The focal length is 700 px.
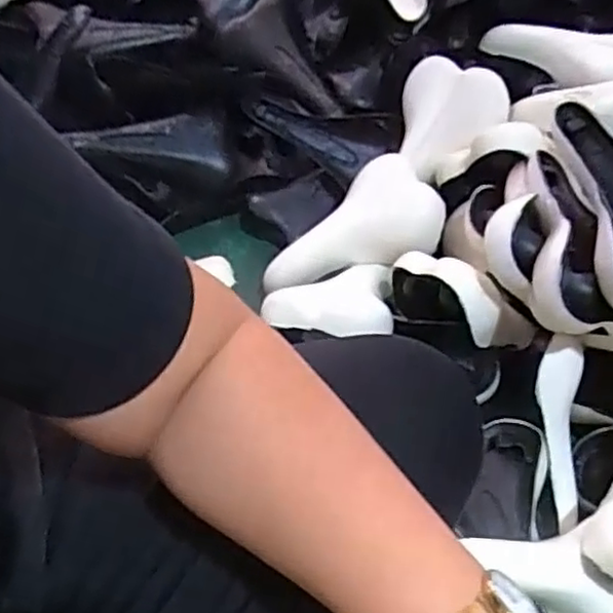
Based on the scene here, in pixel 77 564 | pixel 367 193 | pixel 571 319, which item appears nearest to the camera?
pixel 77 564

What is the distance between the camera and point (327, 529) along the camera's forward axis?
0.911 feet

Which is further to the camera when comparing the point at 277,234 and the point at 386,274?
the point at 277,234

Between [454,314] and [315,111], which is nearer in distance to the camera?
[454,314]

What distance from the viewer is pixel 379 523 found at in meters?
0.277

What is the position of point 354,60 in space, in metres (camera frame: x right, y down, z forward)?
(0.076, -0.358, 1.092)

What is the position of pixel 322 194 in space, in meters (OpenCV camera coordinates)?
(0.027, -0.155, 1.034)

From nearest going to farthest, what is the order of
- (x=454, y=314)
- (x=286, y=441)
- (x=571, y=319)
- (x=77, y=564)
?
(x=286, y=441)
(x=77, y=564)
(x=571, y=319)
(x=454, y=314)

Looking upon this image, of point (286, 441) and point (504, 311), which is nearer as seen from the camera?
point (286, 441)

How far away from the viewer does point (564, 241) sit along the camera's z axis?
69.5 cm

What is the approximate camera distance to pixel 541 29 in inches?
40.03

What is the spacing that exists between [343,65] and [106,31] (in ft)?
1.154

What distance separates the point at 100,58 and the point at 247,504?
98.4 cm

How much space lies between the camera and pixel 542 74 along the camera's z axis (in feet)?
3.411

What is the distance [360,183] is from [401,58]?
232mm

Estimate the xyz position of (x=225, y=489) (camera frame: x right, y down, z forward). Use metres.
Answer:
(-0.034, 0.078, 0.295)

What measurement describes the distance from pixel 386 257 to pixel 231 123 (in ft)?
1.138

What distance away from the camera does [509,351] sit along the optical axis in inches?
32.83

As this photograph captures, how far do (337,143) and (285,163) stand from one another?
0.268 feet

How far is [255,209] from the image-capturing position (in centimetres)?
107.9

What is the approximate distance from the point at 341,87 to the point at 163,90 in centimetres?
26.4

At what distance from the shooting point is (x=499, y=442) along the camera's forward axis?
780 mm

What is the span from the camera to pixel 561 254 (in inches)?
27.08
